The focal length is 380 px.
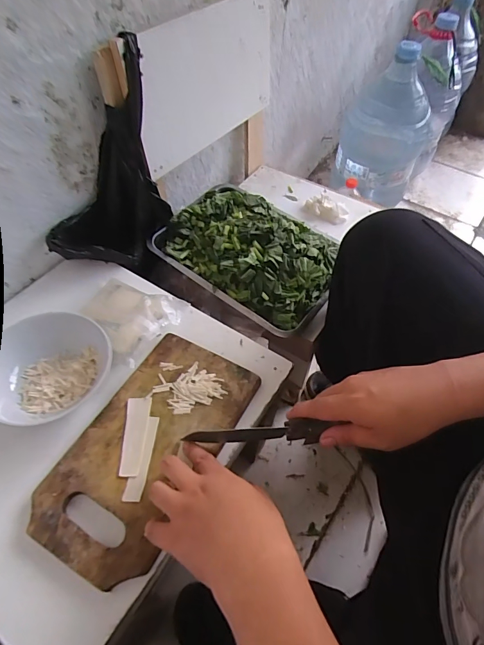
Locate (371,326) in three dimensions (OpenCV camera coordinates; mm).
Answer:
(231, 7, 675)

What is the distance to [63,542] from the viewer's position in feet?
1.271

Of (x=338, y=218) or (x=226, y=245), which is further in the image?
(x=338, y=218)

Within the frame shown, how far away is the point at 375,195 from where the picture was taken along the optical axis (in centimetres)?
113.2

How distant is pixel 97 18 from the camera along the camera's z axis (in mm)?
503

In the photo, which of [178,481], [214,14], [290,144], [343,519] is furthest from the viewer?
[290,144]

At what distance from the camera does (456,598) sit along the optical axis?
301 mm

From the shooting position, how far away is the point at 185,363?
516mm

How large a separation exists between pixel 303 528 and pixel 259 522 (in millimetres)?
478

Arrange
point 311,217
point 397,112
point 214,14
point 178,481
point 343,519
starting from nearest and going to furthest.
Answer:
point 178,481 < point 214,14 < point 343,519 < point 311,217 < point 397,112

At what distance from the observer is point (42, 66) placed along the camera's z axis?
47.4 cm

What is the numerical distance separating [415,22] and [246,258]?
0.954 meters

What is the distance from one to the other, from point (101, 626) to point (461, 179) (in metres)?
1.547

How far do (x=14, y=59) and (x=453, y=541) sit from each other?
688 mm

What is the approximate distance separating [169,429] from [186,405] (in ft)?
0.115

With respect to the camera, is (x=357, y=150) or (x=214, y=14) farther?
(x=357, y=150)

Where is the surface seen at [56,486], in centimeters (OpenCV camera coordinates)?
(-20.5, 18.2, 41.9)

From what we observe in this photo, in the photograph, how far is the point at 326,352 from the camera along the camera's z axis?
72.8 cm

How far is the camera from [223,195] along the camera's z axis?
2.491ft

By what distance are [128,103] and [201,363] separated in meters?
0.395

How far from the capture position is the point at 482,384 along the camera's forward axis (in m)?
0.354

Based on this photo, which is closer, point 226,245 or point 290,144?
point 226,245

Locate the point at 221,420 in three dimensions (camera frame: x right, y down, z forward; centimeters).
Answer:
(-2.5, 12.1, 47.0)
